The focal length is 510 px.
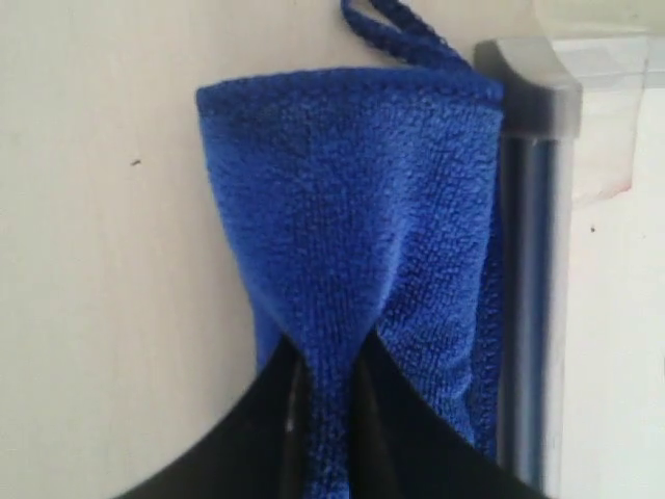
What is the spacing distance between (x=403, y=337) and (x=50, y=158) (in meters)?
0.090

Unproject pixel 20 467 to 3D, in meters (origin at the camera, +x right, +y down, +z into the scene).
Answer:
(-0.080, 0.062, 0.133)

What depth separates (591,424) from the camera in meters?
0.165

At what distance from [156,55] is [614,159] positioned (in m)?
0.124

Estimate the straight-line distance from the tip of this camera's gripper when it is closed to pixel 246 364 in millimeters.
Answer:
30

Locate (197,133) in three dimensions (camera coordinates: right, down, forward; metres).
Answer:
(-0.032, -0.023, 0.123)

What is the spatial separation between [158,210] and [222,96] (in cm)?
4.2

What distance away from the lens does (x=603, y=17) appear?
138mm

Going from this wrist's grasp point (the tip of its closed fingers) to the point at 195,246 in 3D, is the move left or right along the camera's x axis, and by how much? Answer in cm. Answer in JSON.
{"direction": "left", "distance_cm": 3.4}

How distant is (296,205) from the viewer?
0.096m

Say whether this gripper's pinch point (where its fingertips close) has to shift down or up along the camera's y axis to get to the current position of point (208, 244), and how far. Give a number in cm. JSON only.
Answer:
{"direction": "up", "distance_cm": 2.8}

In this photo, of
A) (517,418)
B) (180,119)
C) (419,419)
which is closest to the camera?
(419,419)

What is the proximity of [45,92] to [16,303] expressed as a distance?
0.050 m

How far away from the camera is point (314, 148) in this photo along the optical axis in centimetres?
9.4

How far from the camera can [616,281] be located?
0.155 m

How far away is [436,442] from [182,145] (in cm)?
8.7

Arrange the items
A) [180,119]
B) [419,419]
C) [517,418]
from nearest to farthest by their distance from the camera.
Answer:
[419,419] < [180,119] < [517,418]

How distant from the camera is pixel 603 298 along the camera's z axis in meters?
0.156

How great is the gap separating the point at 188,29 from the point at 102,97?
2.5 cm

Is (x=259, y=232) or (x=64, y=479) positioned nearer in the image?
(x=259, y=232)

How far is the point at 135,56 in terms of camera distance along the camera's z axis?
0.117m

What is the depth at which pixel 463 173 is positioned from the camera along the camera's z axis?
111 millimetres

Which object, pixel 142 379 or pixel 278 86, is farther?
pixel 142 379

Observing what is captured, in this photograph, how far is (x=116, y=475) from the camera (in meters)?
0.138

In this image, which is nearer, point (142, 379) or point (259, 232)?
point (259, 232)

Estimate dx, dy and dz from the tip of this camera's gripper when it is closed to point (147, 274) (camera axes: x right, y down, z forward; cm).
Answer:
(-4.5, -2.0, 0.8)

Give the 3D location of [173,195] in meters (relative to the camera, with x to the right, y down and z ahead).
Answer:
(-0.039, -0.008, 0.126)
